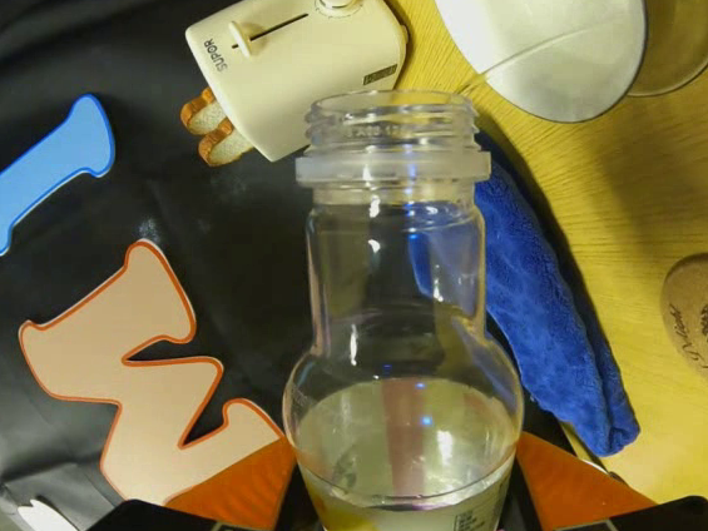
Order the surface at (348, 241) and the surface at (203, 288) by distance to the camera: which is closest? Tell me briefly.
Should be the surface at (348, 241).
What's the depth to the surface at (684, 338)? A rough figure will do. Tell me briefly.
Looks like 19 centimeters.
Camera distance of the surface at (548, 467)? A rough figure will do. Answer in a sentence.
It's 10 centimeters away.
